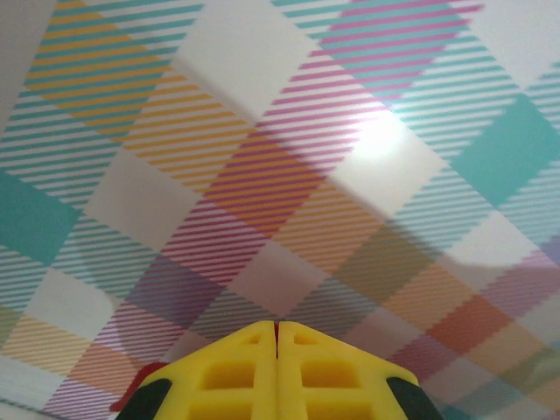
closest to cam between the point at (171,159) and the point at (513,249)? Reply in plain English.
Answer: When the point at (171,159) and the point at (513,249) are compared by distance to the camera, the closer is the point at (171,159).
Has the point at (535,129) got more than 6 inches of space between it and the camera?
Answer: yes
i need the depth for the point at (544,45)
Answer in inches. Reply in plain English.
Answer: In camera coordinates, the point at (544,45) has a depth of 11.4 inches.
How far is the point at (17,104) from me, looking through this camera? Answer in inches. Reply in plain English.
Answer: The camera sees the point at (17,104) at a depth of 11.4 inches.
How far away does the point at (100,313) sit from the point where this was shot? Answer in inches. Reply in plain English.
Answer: Along the camera's viewing axis, the point at (100,313) is 16.3 inches out.
